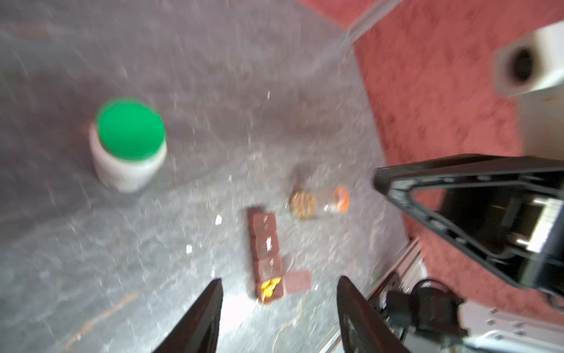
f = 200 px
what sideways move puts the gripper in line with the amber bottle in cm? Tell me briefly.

Roughly 6.3 cm to the right.

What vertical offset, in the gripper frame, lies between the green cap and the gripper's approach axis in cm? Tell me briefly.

About 4.4 cm up.

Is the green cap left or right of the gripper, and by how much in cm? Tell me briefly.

Something like 10.3 cm to the left.

